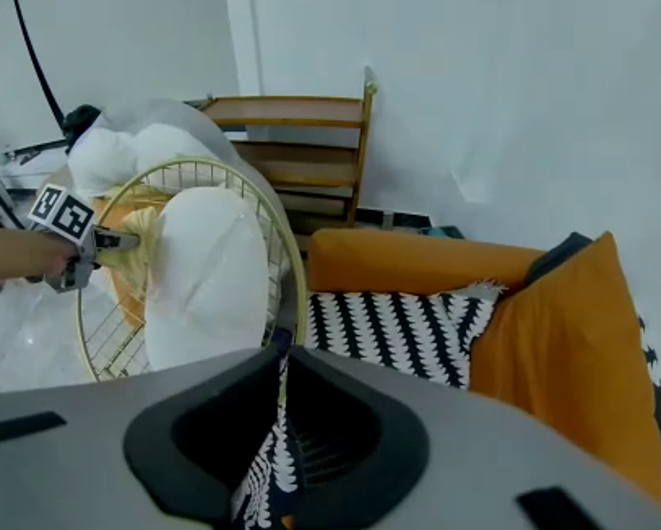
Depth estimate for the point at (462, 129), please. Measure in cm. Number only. 93.9
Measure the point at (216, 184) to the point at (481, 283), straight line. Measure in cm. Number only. 61.8
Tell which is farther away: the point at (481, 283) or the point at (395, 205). point at (395, 205)
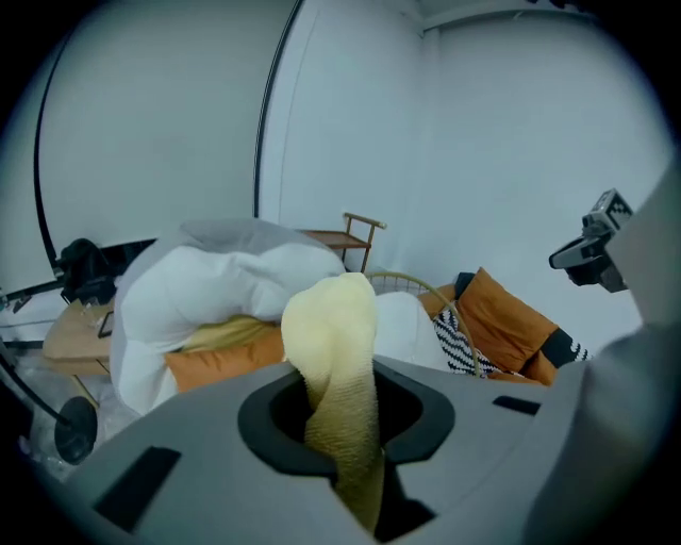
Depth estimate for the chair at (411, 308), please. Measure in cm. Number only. 39.7
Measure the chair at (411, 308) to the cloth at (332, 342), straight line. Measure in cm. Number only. 37.2
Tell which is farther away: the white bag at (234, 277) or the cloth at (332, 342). white bag
